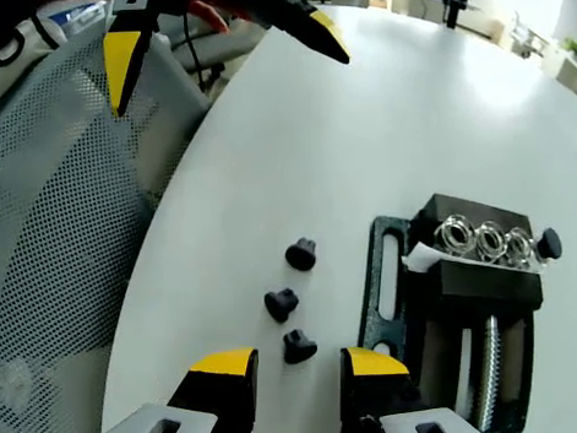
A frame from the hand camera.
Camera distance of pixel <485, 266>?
Around 4.1 in.

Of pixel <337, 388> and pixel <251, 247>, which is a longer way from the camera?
Pixel <251, 247>.

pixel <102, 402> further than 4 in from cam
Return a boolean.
True

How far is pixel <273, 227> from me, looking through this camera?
Around 6.9 in.

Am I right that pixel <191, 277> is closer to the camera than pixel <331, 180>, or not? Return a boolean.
True

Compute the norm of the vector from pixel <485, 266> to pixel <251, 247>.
Around 5.6 in.

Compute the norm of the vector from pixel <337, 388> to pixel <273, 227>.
Around 4.3 in.

